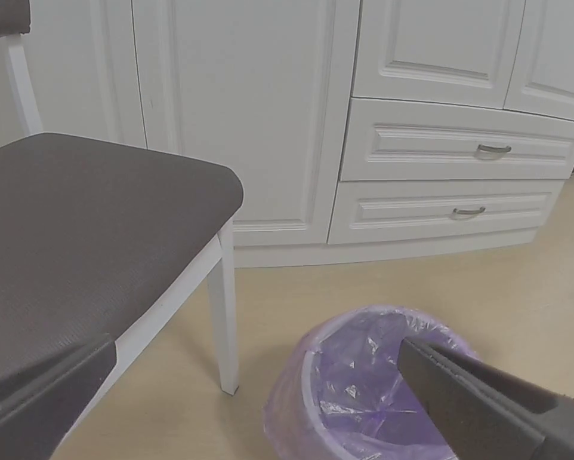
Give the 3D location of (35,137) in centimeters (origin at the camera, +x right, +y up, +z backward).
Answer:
(-36.0, 12.4, -34.4)

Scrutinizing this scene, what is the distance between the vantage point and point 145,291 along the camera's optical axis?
17.8 cm

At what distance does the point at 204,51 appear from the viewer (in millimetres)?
466

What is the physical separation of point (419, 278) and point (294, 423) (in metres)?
0.619

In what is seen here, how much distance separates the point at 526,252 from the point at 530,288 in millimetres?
188

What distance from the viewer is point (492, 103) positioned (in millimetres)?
609

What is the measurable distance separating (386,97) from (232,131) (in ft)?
1.029

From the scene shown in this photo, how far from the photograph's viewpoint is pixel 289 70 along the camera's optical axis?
1.676 feet

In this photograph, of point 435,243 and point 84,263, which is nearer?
point 84,263

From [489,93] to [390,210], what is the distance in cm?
36.1

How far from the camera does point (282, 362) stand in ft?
1.995

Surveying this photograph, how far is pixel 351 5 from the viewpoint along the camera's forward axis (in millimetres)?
453

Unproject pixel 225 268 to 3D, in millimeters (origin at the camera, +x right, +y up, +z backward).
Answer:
(-69, -44, -346)

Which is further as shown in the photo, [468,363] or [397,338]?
[397,338]

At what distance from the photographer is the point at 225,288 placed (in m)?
0.362

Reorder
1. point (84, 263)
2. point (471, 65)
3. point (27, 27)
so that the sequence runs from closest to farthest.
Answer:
point (84, 263)
point (27, 27)
point (471, 65)

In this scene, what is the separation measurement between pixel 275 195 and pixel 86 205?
0.473 m

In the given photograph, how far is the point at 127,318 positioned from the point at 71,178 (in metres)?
0.184

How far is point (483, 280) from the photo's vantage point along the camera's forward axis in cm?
82.1

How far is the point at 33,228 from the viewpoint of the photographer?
0.633ft

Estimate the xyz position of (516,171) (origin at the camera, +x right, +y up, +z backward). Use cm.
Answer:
(63.1, 13.9, -73.5)

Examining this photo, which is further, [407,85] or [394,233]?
[394,233]

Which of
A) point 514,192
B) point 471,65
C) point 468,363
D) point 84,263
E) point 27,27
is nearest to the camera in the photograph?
point 468,363
